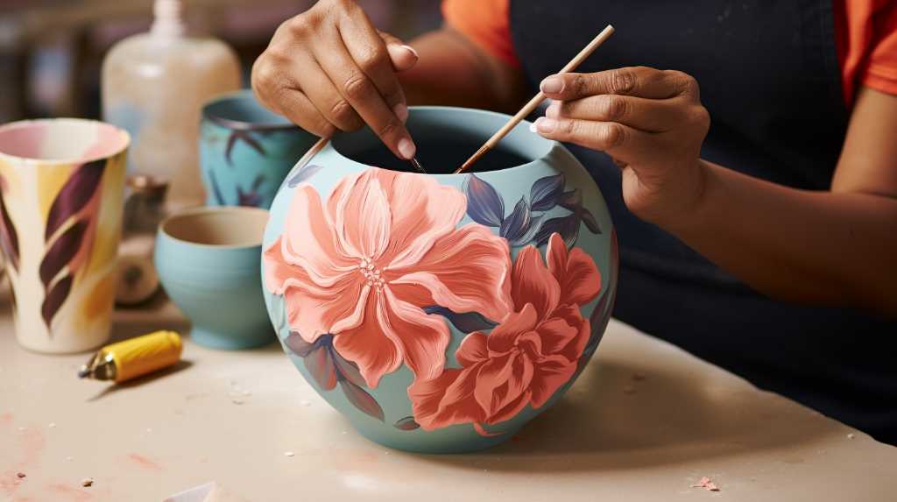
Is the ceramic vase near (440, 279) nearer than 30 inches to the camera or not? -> no
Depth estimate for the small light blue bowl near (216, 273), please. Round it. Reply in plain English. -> The distance between the camera and the small light blue bowl near (216, 273) comes out to 44 inches.
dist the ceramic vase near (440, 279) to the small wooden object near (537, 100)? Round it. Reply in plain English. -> The Euclidean distance from the ceramic vase near (440, 279) to the small wooden object near (537, 100) measures 6 inches.
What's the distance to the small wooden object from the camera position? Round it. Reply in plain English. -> In this image, the depth of the small wooden object is roughly 39 inches.
